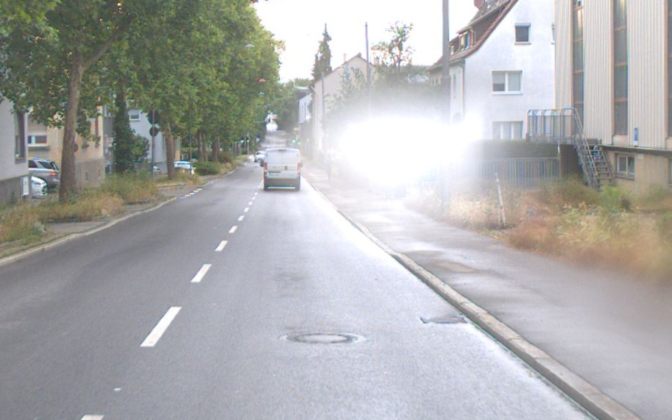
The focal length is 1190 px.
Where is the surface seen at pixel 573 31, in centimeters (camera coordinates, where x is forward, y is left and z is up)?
(4782, -952, 683)

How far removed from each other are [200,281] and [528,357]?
23.4 feet

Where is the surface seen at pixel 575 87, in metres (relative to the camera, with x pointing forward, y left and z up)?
(48.00, -9.65, 4.71)

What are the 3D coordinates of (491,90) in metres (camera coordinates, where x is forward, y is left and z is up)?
(70.57, -9.20, 6.73)

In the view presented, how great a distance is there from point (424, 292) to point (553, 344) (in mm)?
5249

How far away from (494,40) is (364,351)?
61.8m

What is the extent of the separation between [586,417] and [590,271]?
347 inches

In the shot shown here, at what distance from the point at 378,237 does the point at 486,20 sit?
4818 cm

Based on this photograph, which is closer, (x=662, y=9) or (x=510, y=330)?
(x=510, y=330)

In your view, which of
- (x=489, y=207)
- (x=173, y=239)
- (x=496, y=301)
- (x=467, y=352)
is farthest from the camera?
(x=489, y=207)

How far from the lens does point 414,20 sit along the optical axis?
233 feet

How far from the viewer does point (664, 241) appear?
16212 mm

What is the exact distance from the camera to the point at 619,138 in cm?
4172

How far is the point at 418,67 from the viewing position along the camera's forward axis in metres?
71.2

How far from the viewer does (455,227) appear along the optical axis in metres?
28.4

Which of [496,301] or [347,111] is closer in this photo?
[496,301]

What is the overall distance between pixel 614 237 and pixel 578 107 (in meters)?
25.8

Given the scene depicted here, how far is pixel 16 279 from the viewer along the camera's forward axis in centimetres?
1666

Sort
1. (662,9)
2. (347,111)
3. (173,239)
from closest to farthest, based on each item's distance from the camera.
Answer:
(173,239), (662,9), (347,111)

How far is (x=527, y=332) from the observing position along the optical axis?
35.7 feet

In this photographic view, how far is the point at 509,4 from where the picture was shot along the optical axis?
230 feet

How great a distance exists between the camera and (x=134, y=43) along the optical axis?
45.1 metres

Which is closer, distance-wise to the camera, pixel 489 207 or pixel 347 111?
pixel 489 207
